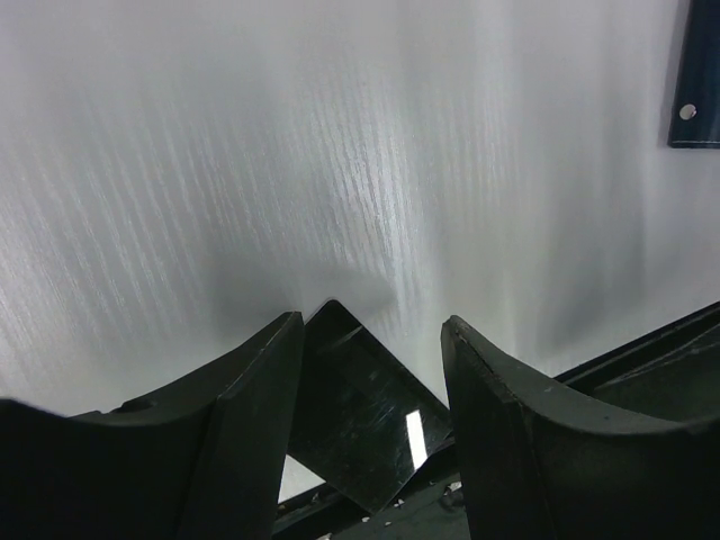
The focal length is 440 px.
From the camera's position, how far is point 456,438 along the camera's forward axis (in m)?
0.12

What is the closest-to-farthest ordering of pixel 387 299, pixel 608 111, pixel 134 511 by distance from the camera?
pixel 134 511, pixel 387 299, pixel 608 111

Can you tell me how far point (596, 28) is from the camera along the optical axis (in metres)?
0.17

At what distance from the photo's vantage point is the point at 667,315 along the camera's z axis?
0.24 m

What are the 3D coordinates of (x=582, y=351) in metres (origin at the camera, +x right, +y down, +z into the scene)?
(0.107, 0.040, 0.215)

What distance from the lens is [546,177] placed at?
181 millimetres

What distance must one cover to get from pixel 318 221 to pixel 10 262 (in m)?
0.09

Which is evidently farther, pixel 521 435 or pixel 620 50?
pixel 620 50

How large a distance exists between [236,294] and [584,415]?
0.349 ft

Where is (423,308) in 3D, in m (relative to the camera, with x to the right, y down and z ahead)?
(0.023, 0.015, 0.172)

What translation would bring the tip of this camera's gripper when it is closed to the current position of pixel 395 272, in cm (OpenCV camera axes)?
(1.0, -1.8, 1.4)

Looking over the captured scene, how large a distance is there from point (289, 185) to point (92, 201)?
0.183 ft

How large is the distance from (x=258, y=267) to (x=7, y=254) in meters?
0.07

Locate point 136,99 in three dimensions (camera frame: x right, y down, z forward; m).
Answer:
(-0.063, -0.047, 0.119)

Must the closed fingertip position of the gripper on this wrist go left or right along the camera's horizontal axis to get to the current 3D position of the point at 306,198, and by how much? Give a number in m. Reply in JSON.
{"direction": "left", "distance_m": 0.020}

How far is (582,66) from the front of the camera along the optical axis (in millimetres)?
175

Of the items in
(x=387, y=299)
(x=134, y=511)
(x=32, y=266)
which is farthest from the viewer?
(x=387, y=299)

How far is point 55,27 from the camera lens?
4.30 inches

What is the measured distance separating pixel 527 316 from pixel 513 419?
0.13 m

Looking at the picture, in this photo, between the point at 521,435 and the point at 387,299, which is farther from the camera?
the point at 387,299

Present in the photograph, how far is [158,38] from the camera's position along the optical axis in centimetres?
11.8

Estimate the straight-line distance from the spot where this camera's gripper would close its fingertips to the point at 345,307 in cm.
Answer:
1.4

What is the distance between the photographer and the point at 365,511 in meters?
0.18

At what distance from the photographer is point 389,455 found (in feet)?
0.59

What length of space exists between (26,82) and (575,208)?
0.643 feet

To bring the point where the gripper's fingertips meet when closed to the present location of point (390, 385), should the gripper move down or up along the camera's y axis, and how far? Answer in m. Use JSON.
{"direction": "down", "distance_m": 0.026}

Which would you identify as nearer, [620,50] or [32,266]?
[32,266]
